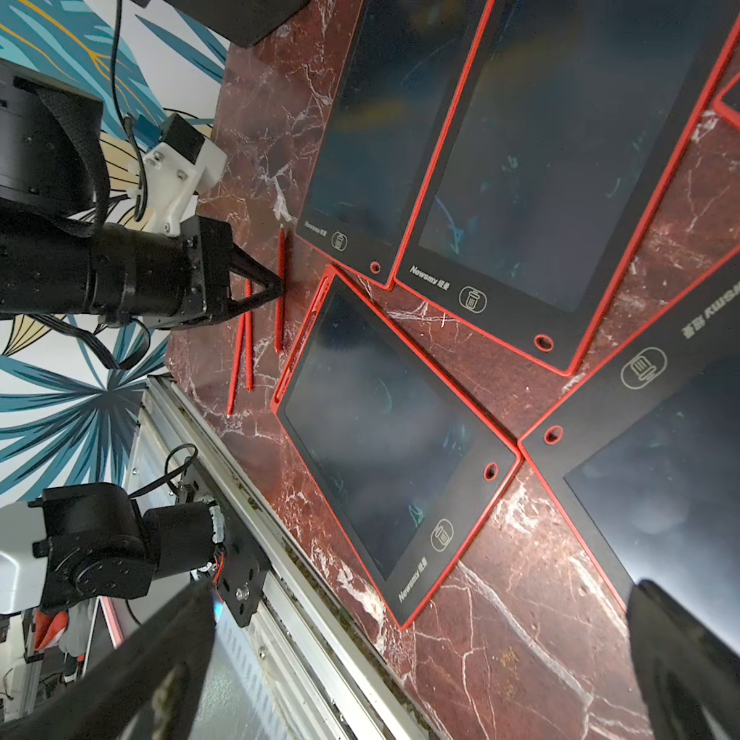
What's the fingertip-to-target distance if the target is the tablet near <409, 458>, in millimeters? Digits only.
183

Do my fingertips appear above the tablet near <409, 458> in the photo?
no

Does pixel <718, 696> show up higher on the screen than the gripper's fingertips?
no

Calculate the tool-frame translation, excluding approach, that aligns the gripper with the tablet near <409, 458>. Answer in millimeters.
left by 7, down by 89

